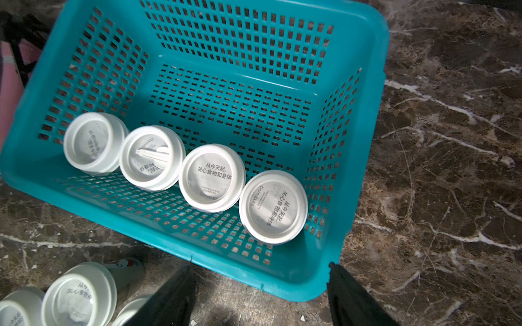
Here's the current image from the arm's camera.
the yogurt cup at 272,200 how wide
6.8cm
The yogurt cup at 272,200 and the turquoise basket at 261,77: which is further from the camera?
The turquoise basket
